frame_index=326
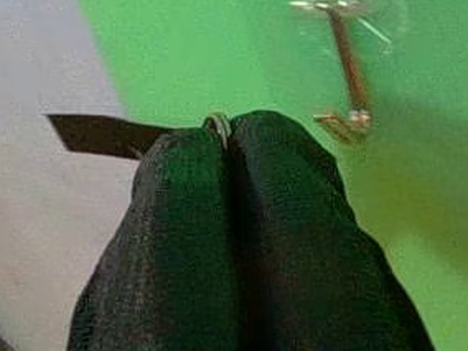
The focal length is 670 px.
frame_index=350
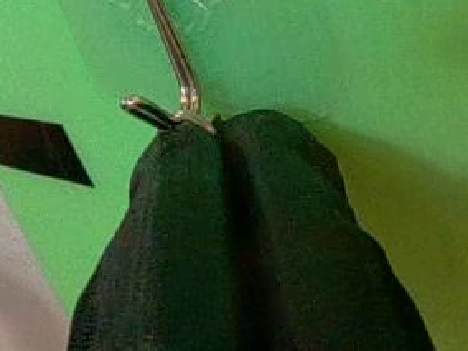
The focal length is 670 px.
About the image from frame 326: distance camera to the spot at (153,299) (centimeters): 6
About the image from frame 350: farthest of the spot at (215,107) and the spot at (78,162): spot at (78,162)
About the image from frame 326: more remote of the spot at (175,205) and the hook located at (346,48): hook located at (346,48)
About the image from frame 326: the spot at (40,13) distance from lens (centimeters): 20
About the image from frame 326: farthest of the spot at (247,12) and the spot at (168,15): spot at (168,15)
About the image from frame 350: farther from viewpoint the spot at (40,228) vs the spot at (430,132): spot at (40,228)
